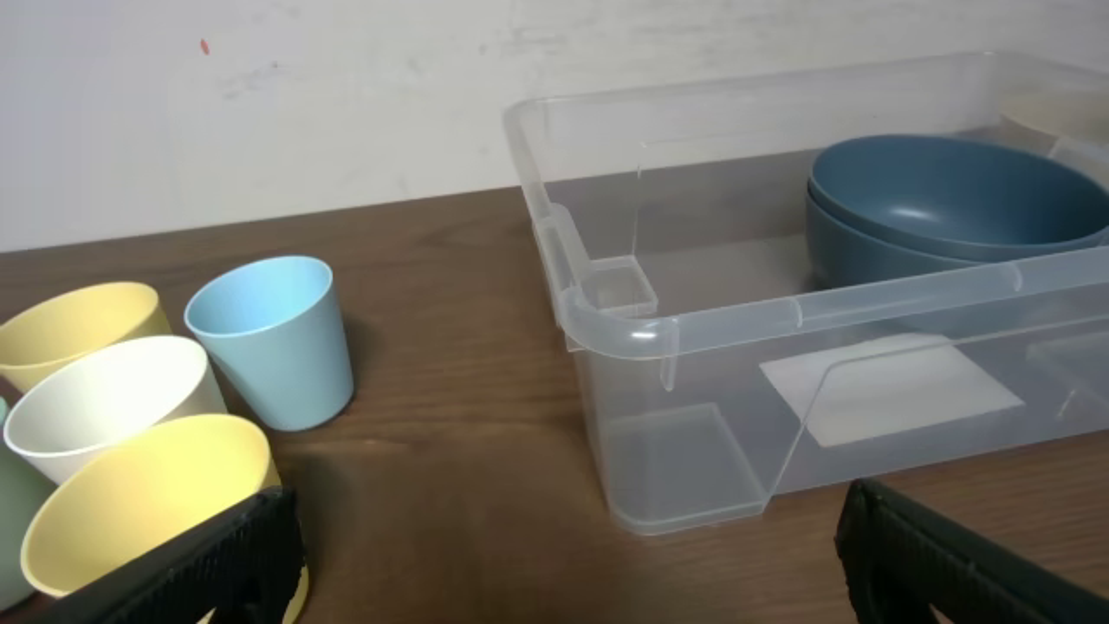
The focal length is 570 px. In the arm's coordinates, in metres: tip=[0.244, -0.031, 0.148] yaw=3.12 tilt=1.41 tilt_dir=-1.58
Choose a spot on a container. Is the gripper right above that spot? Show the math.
Container: pixel (771, 387)
Spot straight below the gripper: below the picture
Error right in the picture ≈ 0.078 m
Error up in the picture ≈ 0.098 m
Picture right, in the arm's axes = (cos(yaw), sin(yaw)) = (cos(3.12), sin(3.12)) = (-1.000, 0.022)
Picture up, in the arm's axes = (-sin(yaw), cos(yaw)) = (-0.022, -1.000)
Move = error right × picture right + error up × picture up = 0.078 × (-1.000, 0.022) + 0.098 × (-0.022, -1.000) = (-0.080, -0.096) m
Target = tip + move = (0.244, -0.031) + (-0.080, -0.096) = (0.164, -0.127) m
Length of the move = √((-0.080)² + (-0.096)²) = 0.125 m
Lined up (within 0.02 m)? 0.125 ≥ 0.02, so no
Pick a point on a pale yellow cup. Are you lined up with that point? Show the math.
Pale yellow cup: pixel (101, 314)
Spot straight below the gripper: below the picture
Error right in the picture ≈ -0.267 m
Error up in the picture ≈ 0.203 m
Picture right, in the arm's axes = (cos(yaw), sin(yaw)) = (cos(3.12), sin(3.12)) = (-1.000, 0.022)
Picture up, in the arm's axes = (-sin(yaw), cos(yaw)) = (-0.022, -1.000)
Move = error right × picture right + error up × picture up = -0.267 × (-1.000, 0.022) + 0.203 × (-0.022, -1.000) = (0.263, -0.209) m
Target = tip + move = (0.244, -0.031) + (0.263, -0.209) = (0.507, -0.240) m
Length of the move = √(0.263² + (-0.209)²) = 0.336 m
Lined up (within 0.02 m)? 0.336 ≥ 0.02, so no
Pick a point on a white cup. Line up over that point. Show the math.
White cup: pixel (141, 383)
Spot straight below the gripper: below the picture
Error right in the picture ≈ -0.216 m
Error up in the picture ≈ 0.152 m
Picture right, in the arm's axes = (cos(yaw), sin(yaw)) = (cos(3.12), sin(3.12)) = (-1.000, 0.022)
Picture up, in the arm's axes = (-sin(yaw), cos(yaw)) = (-0.022, -1.000)
Move = error right × picture right + error up × picture up = -0.216 × (-1.000, 0.022) + 0.152 × (-0.022, -1.000) = (0.213, -0.157) m
Target = tip + move = (0.244, -0.031) + (0.213, -0.157) = (0.457, -0.188) m
Length of the move = √(0.213² + (-0.157)²) = 0.265 m
Lined up to begin with (within 0.02 m)? 0.265 ≥ 0.02, so no
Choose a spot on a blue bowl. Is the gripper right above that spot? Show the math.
Blue bowl: pixel (957, 198)
Spot straight below the gripper: below the picture
Error right in the picture ≈ 0.289 m
Error up in the picture ≈ 0.326 m
Picture right, in the arm's axes = (cos(yaw), sin(yaw)) = (cos(3.12), sin(3.12)) = (-1.000, 0.022)
Picture up, in the arm's axes = (-sin(yaw), cos(yaw)) = (-0.022, -1.000)
Move = error right × picture right + error up × picture up = 0.289 × (-1.000, 0.022) + 0.326 × (-0.022, -1.000) = (-0.296, -0.320) m
Target = tip + move = (0.244, -0.031) + (-0.296, -0.320) = (-0.052, -0.351) m
Length of the move = √((-0.296)² + (-0.320)²) = 0.436 m
Lined up (within 0.02 m)? 0.436 ≥ 0.02, so no
